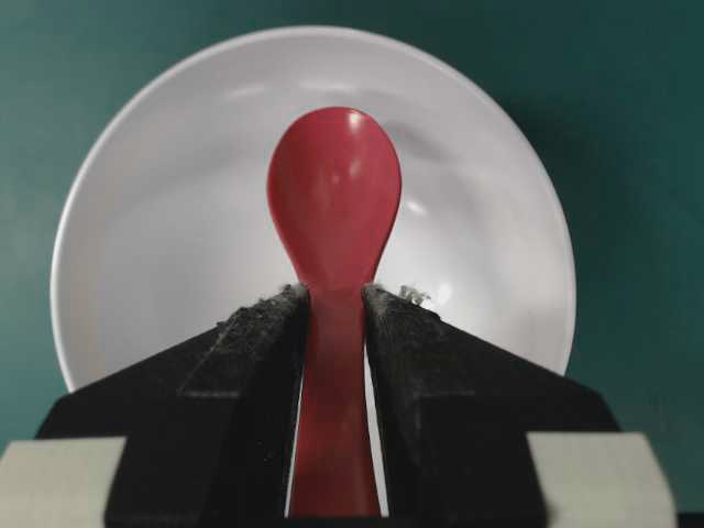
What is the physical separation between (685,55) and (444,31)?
89mm

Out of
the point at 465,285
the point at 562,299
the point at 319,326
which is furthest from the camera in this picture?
the point at 465,285

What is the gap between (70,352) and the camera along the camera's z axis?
0.730 ft

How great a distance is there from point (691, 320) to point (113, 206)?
0.209 meters

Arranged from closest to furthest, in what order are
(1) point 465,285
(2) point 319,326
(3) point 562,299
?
(2) point 319,326
(3) point 562,299
(1) point 465,285

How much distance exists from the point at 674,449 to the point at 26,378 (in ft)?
0.826

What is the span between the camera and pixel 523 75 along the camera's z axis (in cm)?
27.1

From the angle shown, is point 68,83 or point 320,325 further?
point 68,83

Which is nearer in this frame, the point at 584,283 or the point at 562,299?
the point at 562,299

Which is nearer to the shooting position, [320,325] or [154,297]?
[320,325]

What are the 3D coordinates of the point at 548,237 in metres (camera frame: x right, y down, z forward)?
(0.059, -0.011, 0.210)

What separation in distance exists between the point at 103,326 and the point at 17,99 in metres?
0.120

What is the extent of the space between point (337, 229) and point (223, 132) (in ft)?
0.288

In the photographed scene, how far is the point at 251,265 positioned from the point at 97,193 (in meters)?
0.061

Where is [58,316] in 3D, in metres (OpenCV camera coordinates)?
(-0.091, 0.013, 0.225)

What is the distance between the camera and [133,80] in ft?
0.944

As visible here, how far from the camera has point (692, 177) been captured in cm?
26.2

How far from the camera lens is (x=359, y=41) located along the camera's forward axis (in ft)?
0.716

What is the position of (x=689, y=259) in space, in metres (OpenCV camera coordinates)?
(0.125, -0.006, 0.262)

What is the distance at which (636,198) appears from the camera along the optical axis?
0.868ft

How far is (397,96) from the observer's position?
0.767ft

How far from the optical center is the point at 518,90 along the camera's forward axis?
271mm

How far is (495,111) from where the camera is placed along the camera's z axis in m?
0.209
